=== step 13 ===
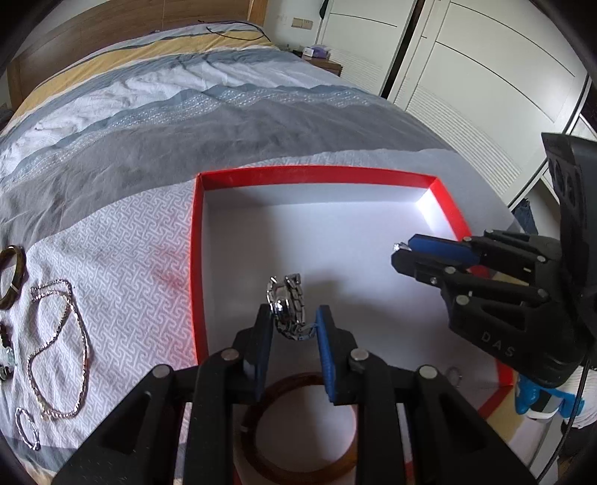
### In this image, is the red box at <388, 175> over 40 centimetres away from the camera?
No.

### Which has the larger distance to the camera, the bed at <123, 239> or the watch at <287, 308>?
The bed.

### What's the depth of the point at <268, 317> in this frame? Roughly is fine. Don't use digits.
Ten centimetres.

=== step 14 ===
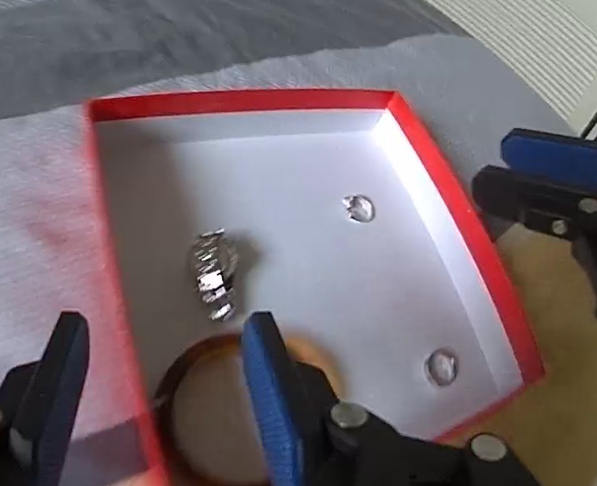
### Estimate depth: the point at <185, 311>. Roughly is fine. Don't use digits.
Twenty-two centimetres.

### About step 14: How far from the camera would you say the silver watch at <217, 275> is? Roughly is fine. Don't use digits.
Twenty-three centimetres.

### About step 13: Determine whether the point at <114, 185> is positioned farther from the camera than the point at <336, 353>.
Yes.

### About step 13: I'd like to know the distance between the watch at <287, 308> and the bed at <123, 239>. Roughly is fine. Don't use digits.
Thirteen centimetres.

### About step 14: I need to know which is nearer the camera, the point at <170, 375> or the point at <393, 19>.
The point at <170, 375>.

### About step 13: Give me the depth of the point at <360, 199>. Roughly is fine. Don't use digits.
Nineteen centimetres.

